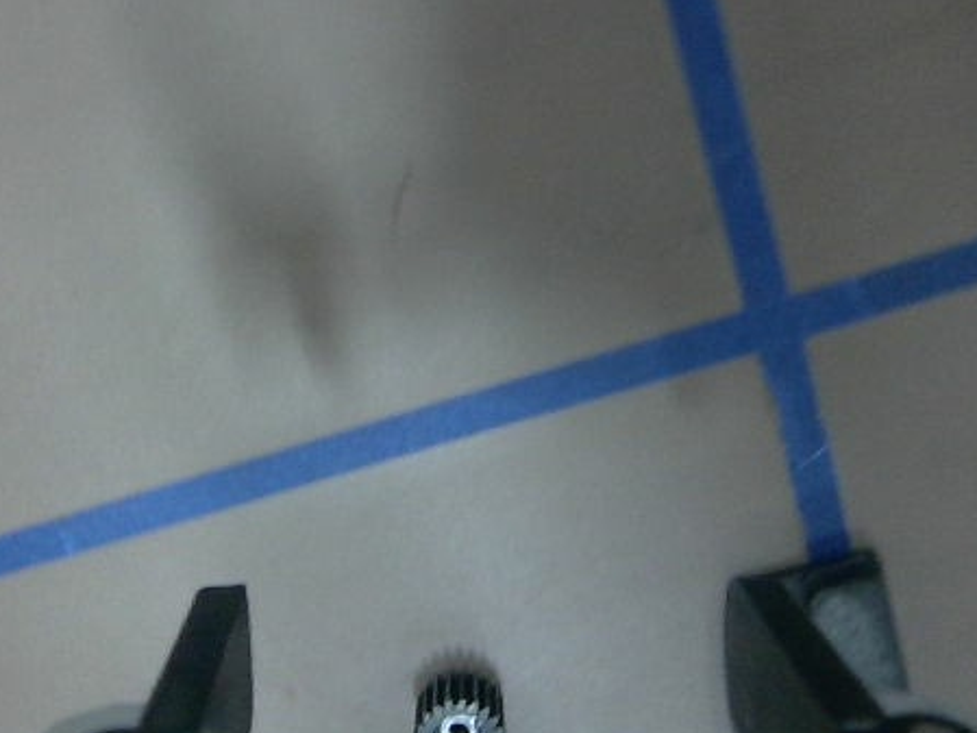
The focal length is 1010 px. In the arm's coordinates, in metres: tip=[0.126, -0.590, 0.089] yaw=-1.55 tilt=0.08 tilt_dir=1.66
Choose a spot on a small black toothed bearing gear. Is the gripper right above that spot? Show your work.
Small black toothed bearing gear: at (458, 729)
Going straight down, the gripper lands at: (490, 456)
Gap right in the image: about -0.010 m
Gap up in the image: about -0.073 m
Image right, in the arm's axes = (cos(yaw), sin(yaw)) = (cos(-1.55), sin(-1.55)) = (0.021, -1.000)
Image up, in the arm's axes = (-sin(yaw), cos(yaw)) = (1.000, 0.021)
Move = gap right * image right + gap up * image up = -0.010 * (0.021, -1.000) + (-0.073) * (1.000, 0.021) = (-0.073, 0.008) m
New position = tip + move = (0.126, -0.590) + (-0.073, 0.008) = (0.053, -0.582) m
Distance to move = sqrt((-0.073)^2 + 0.008^2) = 0.073 m
Lined up (within 0.02 m)? 0.073 >= 0.02, so no
